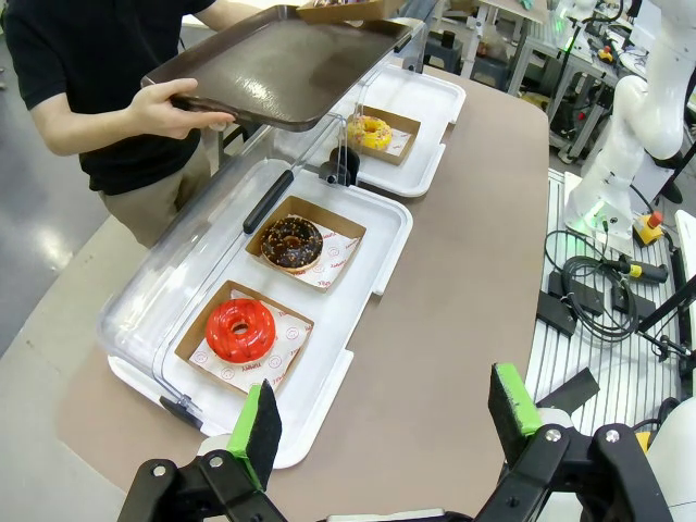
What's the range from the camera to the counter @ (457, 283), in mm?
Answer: Around 609 millimetres.
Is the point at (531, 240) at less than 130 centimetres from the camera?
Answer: Yes.
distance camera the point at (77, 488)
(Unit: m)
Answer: Its depth is about 1.05 metres.
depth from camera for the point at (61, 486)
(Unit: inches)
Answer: Approximately 41 inches.
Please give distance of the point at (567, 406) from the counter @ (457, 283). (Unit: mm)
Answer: Estimated: 340 millimetres.
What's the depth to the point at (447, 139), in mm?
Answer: Estimated at 813 millimetres.
